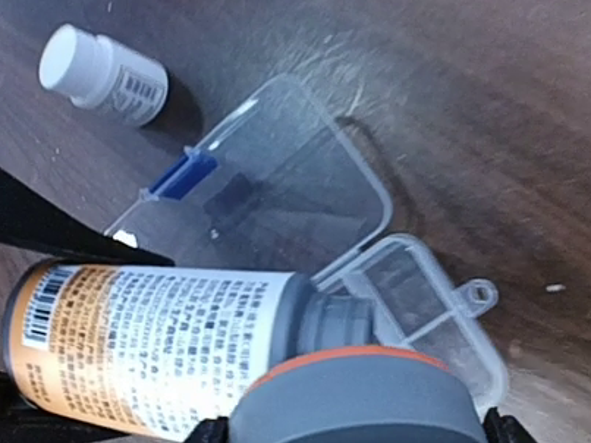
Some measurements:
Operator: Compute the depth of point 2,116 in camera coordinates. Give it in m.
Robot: 0.328 metres
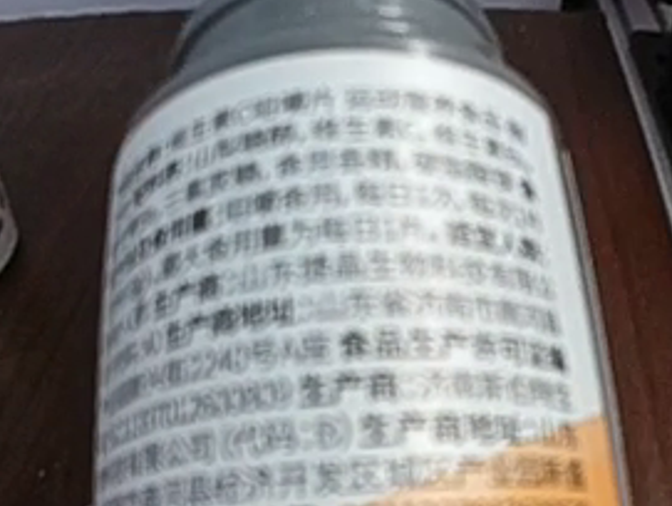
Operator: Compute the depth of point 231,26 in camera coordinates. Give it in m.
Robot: 0.077 metres
